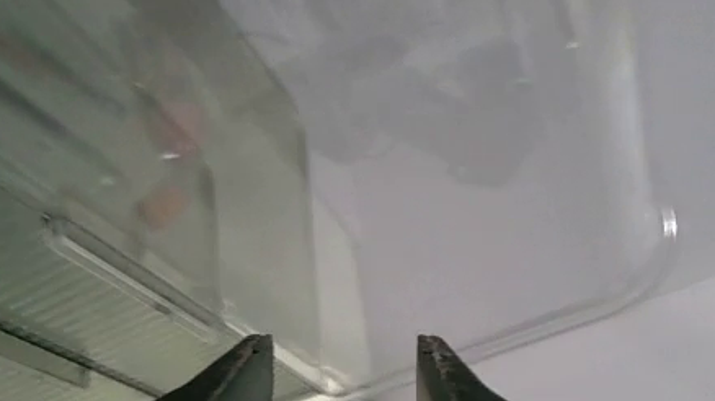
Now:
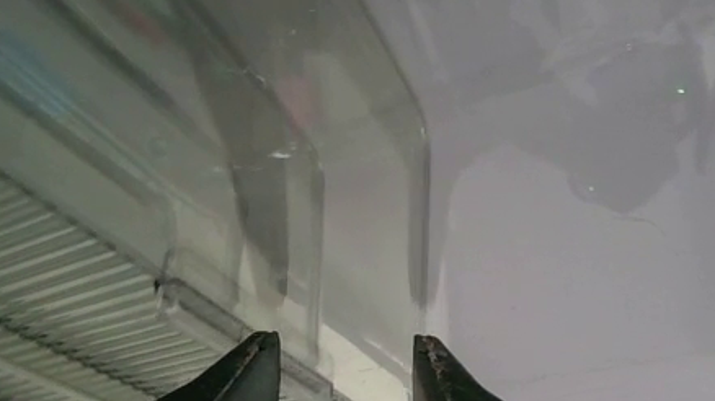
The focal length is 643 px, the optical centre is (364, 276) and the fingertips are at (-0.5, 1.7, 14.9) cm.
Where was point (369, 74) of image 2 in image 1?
[234, 68]
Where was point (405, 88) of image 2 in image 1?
[273, 81]
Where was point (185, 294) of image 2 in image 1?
[73, 230]
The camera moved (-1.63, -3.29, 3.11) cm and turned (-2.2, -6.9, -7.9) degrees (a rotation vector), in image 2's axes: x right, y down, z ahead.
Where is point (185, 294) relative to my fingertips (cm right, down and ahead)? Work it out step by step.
Same point in image 1: (73, 230)
Lens distortion: small
With the camera's turn undone = (73, 230) rotated by (2.2, 6.9, 7.9) degrees = (171, 175)
Parallax in y = 175 - 294 = -119 px
Pixels from centre = 175 - 276 = -101 px
Depth = (focal length * move down - pixels from centre * move ahead) / parallax = (643 * (-3.29) - (-101) * 3.11) / (-119) = (-2115.47 - (-314.11)) / (-119) = -1801.36 / (-119) = 15.1 cm
Right of the camera = (x - centre x) * depth / focal length = (185 - 364) * 15.1 / 643 = -4.2 cm
Down from the camera = (y - centre y) * depth / focal length = (294 - 276) * 15.1 / 643 = 0.4 cm
From the fingertips = (right, down, depth) - fingertips = (-4.2, 0.4, 15.1) - (-0.5, 1.7, 14.9) = (-3.7, -1.3, 0.2) cm
Between the fingers? maybe
